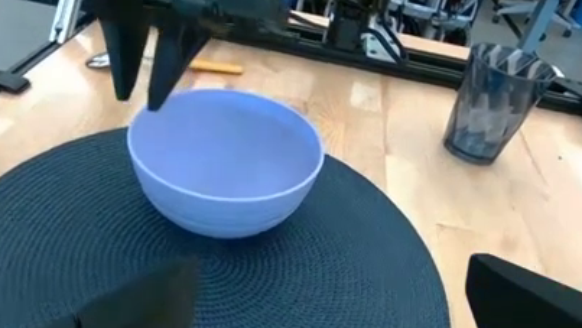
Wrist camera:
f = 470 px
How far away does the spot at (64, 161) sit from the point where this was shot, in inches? ~16.4 in
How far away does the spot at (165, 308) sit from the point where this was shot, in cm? ~8.5 cm
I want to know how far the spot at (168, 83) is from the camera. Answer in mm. ~331 mm
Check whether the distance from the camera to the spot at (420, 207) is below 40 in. yep
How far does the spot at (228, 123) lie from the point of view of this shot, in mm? ~421 mm
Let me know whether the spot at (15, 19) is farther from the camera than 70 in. yep
